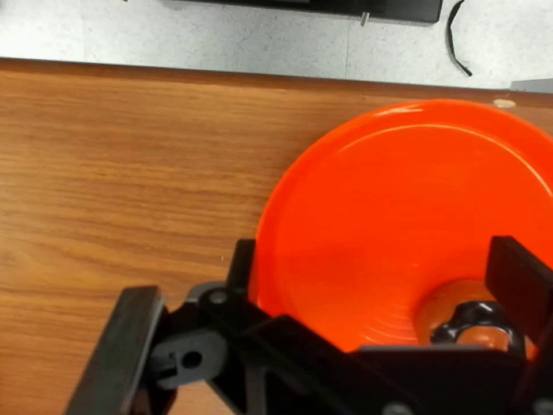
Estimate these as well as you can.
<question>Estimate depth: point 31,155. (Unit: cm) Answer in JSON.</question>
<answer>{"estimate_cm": 26.0}</answer>
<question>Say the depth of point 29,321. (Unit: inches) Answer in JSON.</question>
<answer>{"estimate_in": 11.4}</answer>
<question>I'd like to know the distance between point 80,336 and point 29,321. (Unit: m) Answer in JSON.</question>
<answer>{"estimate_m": 0.036}</answer>
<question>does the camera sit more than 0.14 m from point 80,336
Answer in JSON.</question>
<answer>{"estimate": true}</answer>
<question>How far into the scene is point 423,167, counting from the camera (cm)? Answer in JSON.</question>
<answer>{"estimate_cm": 22.9}</answer>
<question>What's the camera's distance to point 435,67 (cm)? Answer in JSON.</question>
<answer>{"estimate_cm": 89.7}</answer>
